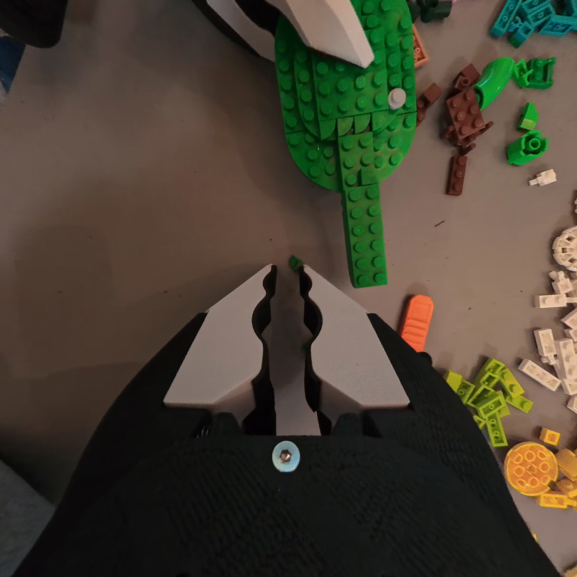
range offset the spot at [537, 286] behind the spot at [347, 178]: 4.2 centimetres
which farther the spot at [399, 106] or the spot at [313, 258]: the spot at [313, 258]
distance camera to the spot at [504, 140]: 15.5 centimetres
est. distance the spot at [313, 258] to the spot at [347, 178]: 5.4 centimetres
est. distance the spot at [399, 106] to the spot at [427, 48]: 9.1 centimetres
